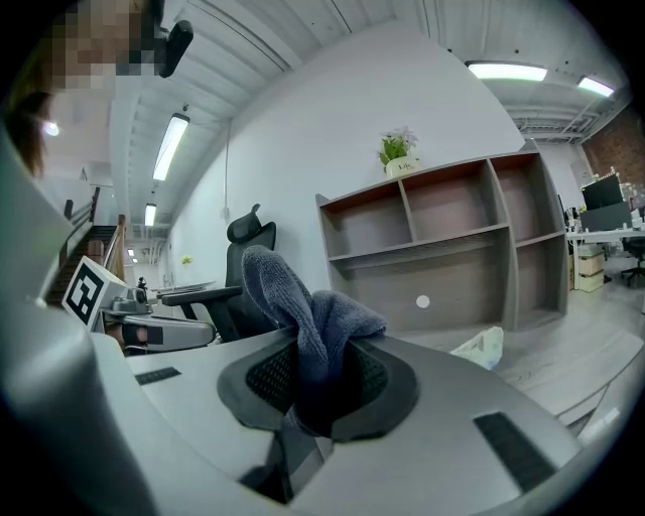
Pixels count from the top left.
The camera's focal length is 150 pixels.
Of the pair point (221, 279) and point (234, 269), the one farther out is point (221, 279).
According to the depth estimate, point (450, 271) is 0.482 meters from the camera.
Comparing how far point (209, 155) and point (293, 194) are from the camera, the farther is point (209, 155).
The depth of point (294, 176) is 0.972 meters.
